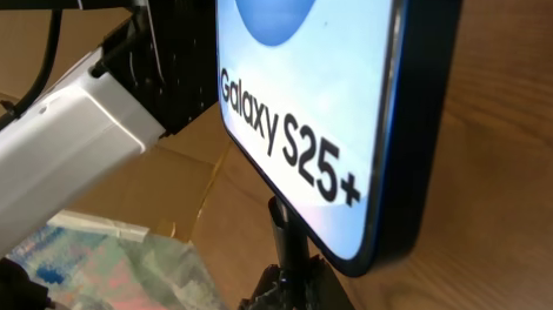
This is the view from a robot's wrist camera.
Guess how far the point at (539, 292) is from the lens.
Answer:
Looks like 32.0 centimeters.
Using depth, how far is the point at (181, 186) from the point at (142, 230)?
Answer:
About 14.4 centimeters.
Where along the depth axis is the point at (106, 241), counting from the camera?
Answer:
I'd say 93.1 centimeters.
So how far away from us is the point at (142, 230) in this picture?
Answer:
94.8 centimeters, roughly.
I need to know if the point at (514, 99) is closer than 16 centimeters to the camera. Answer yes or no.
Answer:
No
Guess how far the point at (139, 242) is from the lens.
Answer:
About 96.3 centimeters from the camera.
